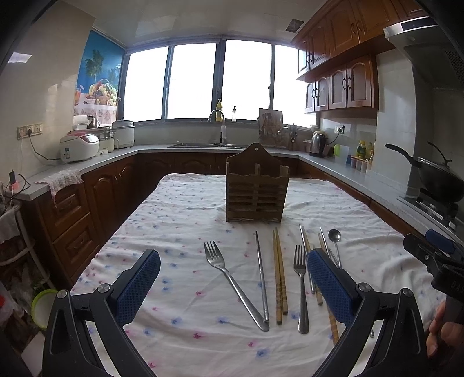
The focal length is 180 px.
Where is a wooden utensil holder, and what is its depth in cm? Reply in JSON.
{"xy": [256, 190], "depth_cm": 41.0}
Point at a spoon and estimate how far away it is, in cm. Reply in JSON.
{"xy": [335, 240], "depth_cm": 35.9}
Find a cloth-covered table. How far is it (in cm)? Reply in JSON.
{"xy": [179, 220], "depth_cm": 41.4}
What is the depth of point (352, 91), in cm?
93.7
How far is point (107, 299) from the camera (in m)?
0.052
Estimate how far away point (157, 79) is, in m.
1.757
